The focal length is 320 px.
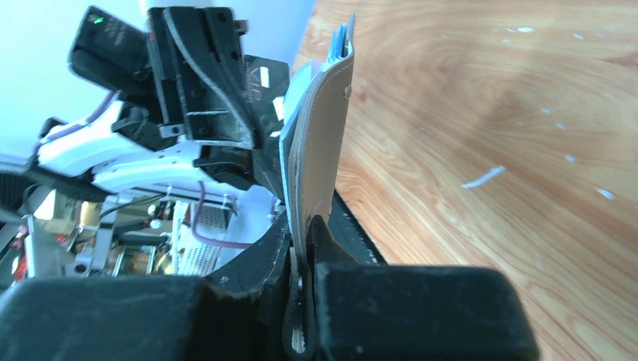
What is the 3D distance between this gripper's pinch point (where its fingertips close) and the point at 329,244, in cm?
4.8

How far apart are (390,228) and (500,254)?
0.362 feet

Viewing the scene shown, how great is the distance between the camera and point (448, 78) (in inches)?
10.84

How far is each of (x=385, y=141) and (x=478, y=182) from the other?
0.409ft

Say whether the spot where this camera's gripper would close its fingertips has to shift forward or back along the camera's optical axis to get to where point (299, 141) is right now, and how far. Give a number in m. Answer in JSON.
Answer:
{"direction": "back", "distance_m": 0.037}

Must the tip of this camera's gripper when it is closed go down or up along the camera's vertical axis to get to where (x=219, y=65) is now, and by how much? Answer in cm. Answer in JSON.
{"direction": "up", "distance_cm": 10.1}

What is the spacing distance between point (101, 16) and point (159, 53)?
8.9cm

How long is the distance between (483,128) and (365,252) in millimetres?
164

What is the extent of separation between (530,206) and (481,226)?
0.114 ft

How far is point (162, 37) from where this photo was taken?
0.239 metres

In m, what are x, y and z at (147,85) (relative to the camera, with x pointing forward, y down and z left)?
(0.309, -0.090, 0.163)

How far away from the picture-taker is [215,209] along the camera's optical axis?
0.899 m

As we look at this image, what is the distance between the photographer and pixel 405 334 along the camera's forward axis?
0.030 meters

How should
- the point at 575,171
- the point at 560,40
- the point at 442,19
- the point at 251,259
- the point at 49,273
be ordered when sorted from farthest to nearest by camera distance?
the point at 49,273
the point at 442,19
the point at 560,40
the point at 575,171
the point at 251,259

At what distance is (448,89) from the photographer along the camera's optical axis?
10.78 inches

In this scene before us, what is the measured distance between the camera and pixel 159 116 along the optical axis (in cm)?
35.0

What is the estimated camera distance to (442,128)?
27.1 centimetres

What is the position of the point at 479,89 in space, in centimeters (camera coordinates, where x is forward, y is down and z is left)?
(24.4, -6.8, -12.5)

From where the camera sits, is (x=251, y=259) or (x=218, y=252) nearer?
(x=251, y=259)

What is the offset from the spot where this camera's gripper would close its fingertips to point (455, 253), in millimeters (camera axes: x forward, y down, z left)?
(85, 36, -108)

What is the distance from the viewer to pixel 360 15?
1.492ft

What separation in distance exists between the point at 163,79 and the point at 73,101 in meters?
0.559

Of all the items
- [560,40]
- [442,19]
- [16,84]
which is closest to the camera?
[560,40]

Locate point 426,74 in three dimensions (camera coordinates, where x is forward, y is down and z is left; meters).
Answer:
(0.303, -0.098, -0.104)

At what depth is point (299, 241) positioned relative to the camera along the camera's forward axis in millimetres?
110

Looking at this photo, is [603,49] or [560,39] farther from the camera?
[560,39]

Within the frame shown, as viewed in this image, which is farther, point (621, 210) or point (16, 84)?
point (16, 84)
